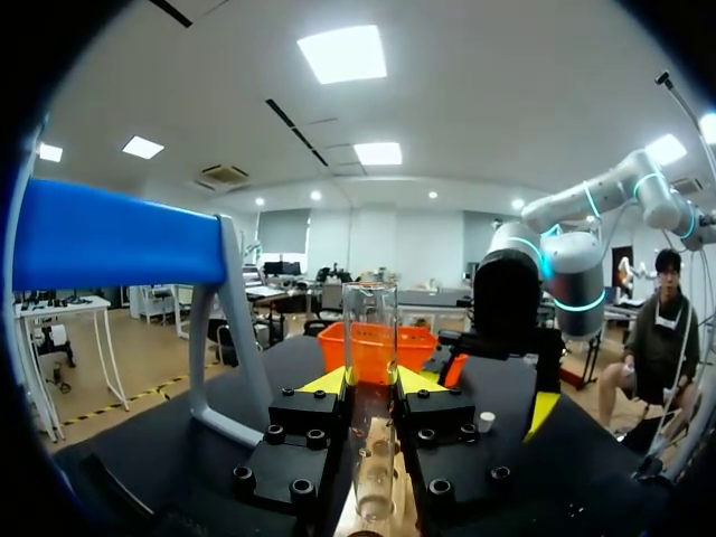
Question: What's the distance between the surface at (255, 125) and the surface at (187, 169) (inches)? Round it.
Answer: Approximately 73 inches

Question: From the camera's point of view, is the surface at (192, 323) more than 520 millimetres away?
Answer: No

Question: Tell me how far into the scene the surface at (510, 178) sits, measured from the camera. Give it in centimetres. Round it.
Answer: Approximately 314 centimetres

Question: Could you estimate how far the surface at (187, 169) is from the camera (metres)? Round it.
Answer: Approximately 2.76 metres

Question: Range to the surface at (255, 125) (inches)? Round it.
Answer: Approximately 82 inches

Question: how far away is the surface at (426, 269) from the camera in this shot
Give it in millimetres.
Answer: Approximately 5110 millimetres

